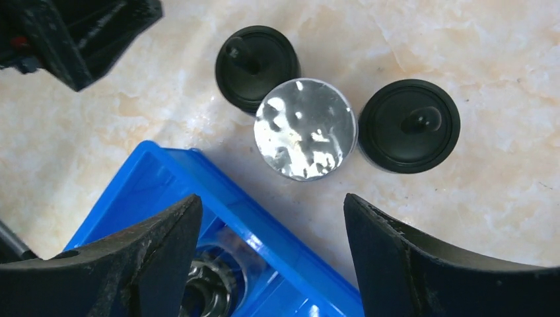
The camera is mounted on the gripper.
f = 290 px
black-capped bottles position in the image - (408, 125)
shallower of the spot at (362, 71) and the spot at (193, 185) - The spot at (193, 185).
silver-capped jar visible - Yes.
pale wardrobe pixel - No pale wardrobe in this image.
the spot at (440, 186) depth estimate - 280 mm.
